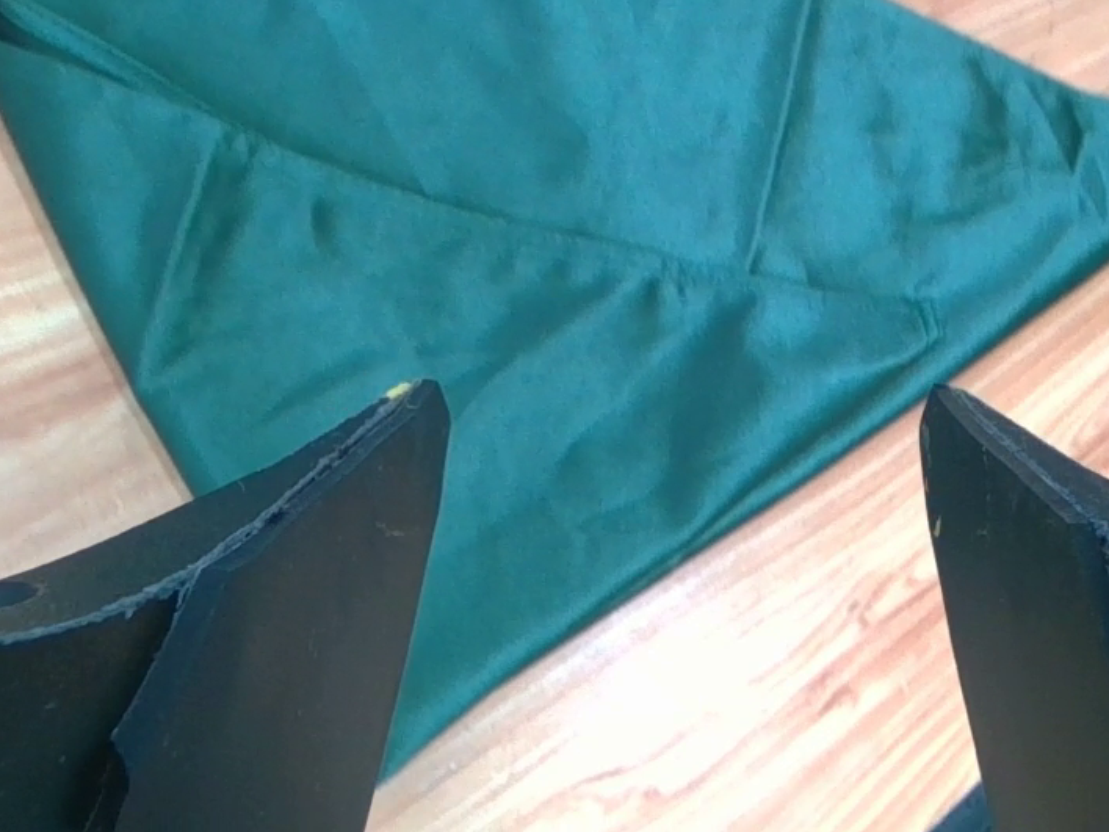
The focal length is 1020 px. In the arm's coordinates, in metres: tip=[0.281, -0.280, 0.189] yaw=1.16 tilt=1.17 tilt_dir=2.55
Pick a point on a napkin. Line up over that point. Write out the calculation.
Napkin: pixel (566, 177)
Where the gripper would land: (456, 477)
Gap right in the image ≈ 0.029 m
Gap up in the image ≈ 0.099 m
Image right, in the arm's axes = (cos(yaw), sin(yaw)) = (cos(1.16), sin(1.16)) = (0.399, 0.917)
Image up, in the arm's axes = (-sin(yaw), cos(yaw)) = (-0.917, 0.399)
Move = gap right × image right + gap up × image up = 0.029 × (0.399, 0.917) + 0.099 × (-0.917, 0.399) = (-0.079, 0.066) m
Goal = tip + move = (0.281, -0.280) + (-0.079, 0.066) = (0.202, -0.214) m
Length of the move = √((-0.079)² + 0.066²) = 0.103 m
Already lined up (within 0.02 m)? 0.103 ≥ 0.02, so no
